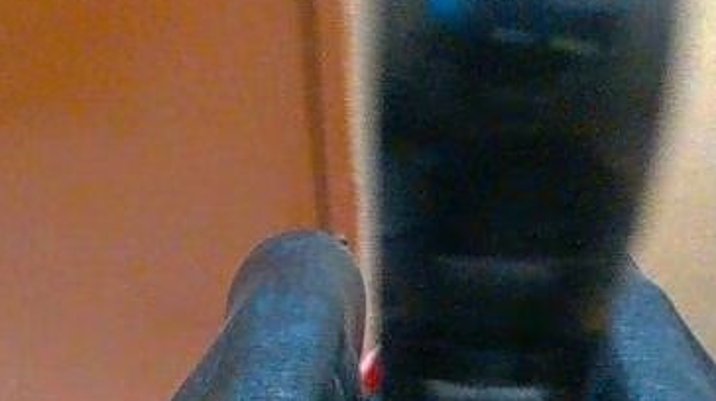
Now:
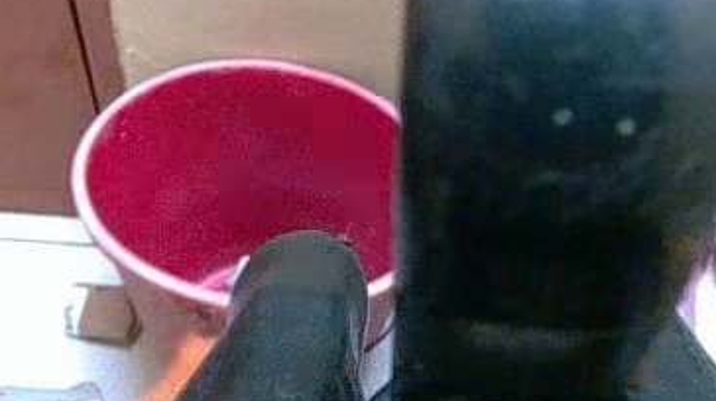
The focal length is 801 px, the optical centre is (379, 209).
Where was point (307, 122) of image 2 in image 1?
hidden
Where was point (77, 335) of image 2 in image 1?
out of view
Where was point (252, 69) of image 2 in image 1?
hidden
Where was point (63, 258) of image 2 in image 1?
out of view
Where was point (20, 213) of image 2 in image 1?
out of view
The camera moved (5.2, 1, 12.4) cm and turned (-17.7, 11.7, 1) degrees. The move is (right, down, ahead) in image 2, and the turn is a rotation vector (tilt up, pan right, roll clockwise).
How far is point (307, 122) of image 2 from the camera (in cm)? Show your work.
Match in image 1: hidden, so can't triangulate
Depth by eye ~ 74.8 cm
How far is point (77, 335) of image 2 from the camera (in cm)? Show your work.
Match in image 1: out of view, so can't triangulate
Depth by eye ~ 84.6 cm
